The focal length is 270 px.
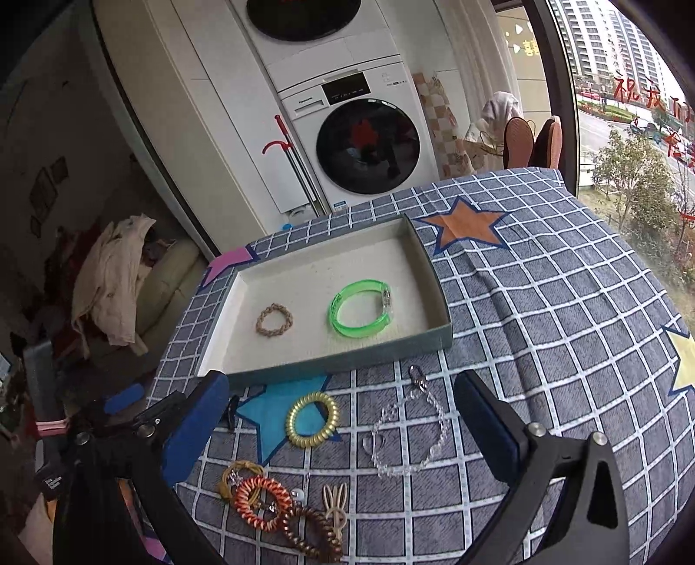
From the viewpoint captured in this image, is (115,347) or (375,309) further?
(115,347)

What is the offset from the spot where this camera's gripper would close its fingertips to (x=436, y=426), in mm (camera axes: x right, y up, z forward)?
(76, -68, 58)

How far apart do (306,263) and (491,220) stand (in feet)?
0.954

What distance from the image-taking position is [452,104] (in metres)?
1.013

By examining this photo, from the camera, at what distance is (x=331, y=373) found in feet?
0.852

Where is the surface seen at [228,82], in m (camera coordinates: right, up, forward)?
(-0.525, 1.005, 0.870)

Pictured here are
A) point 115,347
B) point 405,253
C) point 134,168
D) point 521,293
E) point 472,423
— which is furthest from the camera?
point 134,168

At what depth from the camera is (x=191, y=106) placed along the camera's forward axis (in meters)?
0.702

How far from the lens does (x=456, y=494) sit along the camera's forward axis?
0.463 ft

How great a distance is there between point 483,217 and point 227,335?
1.362 feet

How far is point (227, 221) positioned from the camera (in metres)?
1.070

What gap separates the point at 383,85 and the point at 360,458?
1.298 meters

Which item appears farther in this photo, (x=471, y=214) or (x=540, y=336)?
(x=471, y=214)

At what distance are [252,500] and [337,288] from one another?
10.46 inches

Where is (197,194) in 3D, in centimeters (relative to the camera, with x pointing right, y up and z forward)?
(-60.7, 43.9, 96.6)

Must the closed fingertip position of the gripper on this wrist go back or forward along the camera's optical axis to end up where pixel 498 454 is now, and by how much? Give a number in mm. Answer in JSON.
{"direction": "back", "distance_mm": 67}

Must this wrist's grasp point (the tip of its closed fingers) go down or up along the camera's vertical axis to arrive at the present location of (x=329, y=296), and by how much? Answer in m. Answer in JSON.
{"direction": "up", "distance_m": 0.037}

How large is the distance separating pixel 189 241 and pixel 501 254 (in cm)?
128.4

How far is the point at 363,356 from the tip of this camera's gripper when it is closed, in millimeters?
109

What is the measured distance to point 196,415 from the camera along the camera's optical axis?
76mm

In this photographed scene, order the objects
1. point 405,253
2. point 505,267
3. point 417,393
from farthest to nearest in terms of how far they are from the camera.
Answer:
point 405,253 > point 505,267 > point 417,393

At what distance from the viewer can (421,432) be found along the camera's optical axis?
0.188 m

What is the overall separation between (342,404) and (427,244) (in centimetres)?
24.0

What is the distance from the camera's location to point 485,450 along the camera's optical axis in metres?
0.072

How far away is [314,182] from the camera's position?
4.082ft

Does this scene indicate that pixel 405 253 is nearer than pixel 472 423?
No

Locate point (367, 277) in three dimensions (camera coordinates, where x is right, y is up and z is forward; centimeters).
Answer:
(3.5, 2.6, 34.2)
